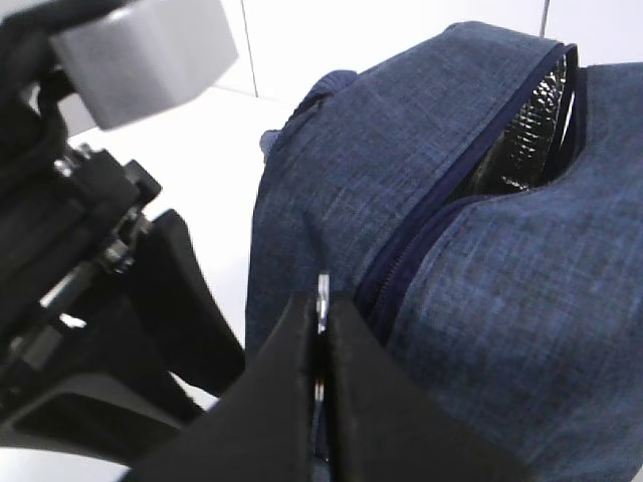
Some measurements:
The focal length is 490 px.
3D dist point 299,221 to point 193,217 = 352 millimeters.
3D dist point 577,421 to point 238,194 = 430 millimeters.
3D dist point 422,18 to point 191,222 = 322 millimeters.
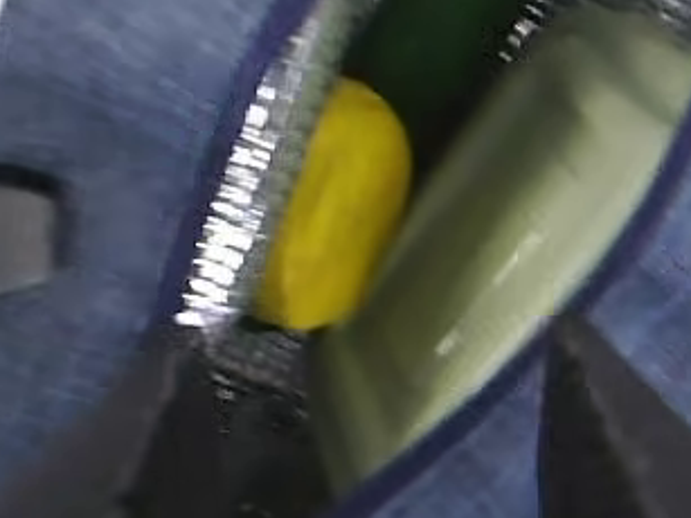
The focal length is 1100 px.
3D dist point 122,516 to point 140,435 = 10 millimeters.
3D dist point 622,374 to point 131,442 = 45 millimeters.
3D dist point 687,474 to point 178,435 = 45 millimeters.
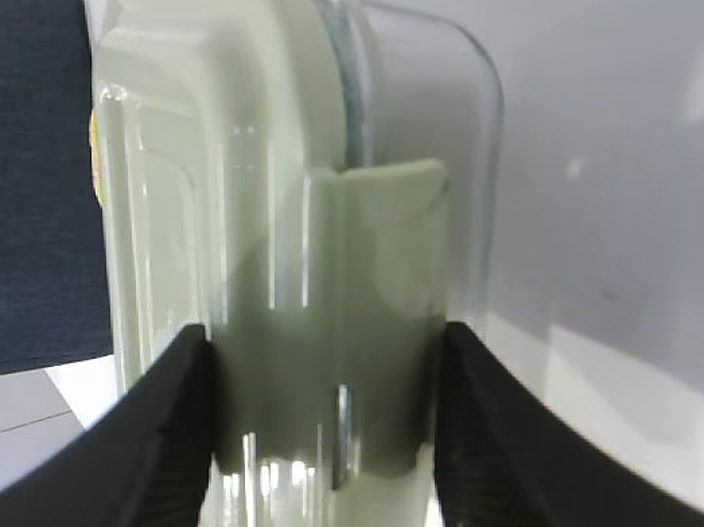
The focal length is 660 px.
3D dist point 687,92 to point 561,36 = 25 millimeters.
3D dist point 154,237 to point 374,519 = 71 millimeters.
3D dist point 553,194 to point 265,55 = 63 millimeters.
